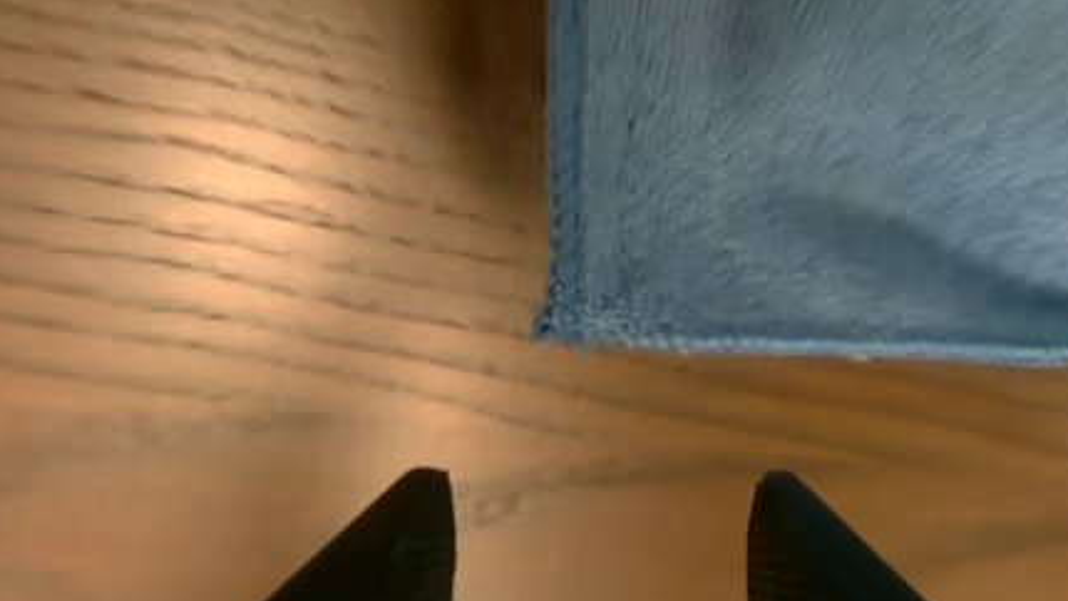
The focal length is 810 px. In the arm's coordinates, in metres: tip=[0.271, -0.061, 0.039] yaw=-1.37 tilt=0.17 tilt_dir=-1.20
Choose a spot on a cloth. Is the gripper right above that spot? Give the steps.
Cloth: at (967, 13)
Going straight down, the gripper lands at: (540, 292)
Offset right in the picture ≈ 0.072 m
Offset up in the picture ≈ 0.048 m
Picture right, in the arm's axes = (cos(yaw), sin(yaw)) = (cos(-1.37), sin(-1.37)) = (0.199, -0.980)
Picture up, in the arm's axes = (-sin(yaw), cos(yaw)) = (0.980, 0.199)
Move = offset right × picture right + offset up × picture up = 0.072 × (0.199, -0.980) + 0.048 × (0.980, 0.199) = (0.061, -0.061) m
Target = tip + move = (0.271, -0.061) + (0.061, -0.061) = (0.332, -0.122) m
Distance to move = √(0.061² + (-0.061)²) = 0.086 m
Lined up (within 0.02 m)? 0.086 ≥ 0.02, so no
